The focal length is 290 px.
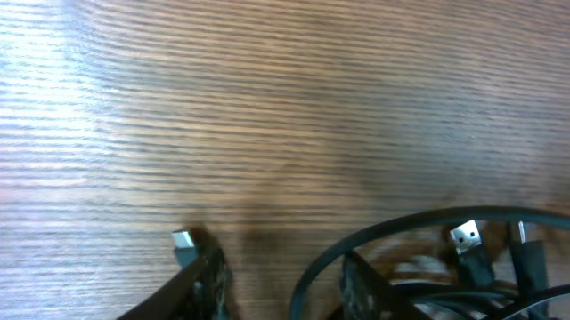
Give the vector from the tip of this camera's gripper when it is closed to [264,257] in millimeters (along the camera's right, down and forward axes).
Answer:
(-7, 5, 20)

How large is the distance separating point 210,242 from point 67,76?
75 millimetres

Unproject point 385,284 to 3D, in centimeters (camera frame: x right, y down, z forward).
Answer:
(2.4, 3.0, 6.9)

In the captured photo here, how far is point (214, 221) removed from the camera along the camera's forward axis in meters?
0.110

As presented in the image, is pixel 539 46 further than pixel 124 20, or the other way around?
pixel 539 46

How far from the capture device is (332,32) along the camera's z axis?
10.5 cm

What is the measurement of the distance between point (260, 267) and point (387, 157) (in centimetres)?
6.8

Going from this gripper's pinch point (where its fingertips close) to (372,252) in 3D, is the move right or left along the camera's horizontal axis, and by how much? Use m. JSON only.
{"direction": "right", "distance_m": 0.038}

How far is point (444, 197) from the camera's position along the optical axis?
12.5cm

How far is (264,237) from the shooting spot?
0.375ft

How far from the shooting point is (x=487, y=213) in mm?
126

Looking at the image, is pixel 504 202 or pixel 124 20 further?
pixel 504 202

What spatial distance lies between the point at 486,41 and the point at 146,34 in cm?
13.0

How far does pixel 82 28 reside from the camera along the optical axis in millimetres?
92

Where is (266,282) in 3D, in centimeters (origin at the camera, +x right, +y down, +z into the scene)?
(-0.8, 5.0, 11.8)

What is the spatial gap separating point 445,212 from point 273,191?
0.075 meters

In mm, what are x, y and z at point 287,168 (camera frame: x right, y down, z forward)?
(1, 3, 111)

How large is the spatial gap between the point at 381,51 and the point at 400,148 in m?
0.039

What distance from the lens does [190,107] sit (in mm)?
102

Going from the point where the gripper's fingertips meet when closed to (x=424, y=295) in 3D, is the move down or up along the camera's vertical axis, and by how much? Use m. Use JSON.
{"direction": "down", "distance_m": 0.023}

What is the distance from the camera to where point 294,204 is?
0.374ft

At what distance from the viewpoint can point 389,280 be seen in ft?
0.408

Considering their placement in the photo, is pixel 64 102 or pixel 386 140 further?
pixel 386 140

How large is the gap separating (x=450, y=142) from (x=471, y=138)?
0.010m

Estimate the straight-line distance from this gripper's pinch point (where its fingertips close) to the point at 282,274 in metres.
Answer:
0.026
